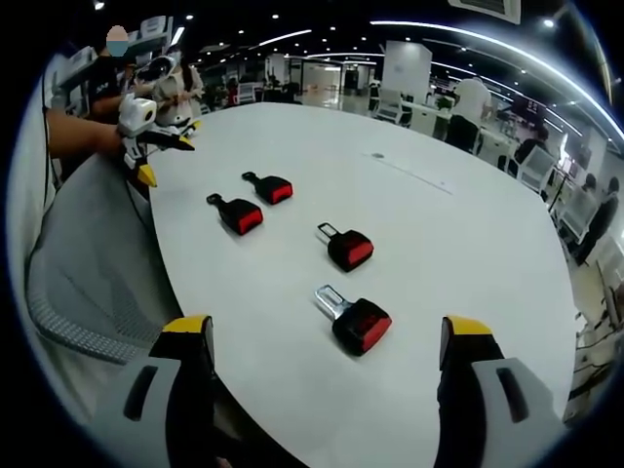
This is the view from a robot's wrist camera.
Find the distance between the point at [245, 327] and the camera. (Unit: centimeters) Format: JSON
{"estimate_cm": 21.0}
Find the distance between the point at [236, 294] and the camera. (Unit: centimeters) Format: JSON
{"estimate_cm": 24.2}
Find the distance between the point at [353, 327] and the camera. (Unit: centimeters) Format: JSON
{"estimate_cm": 19.3}
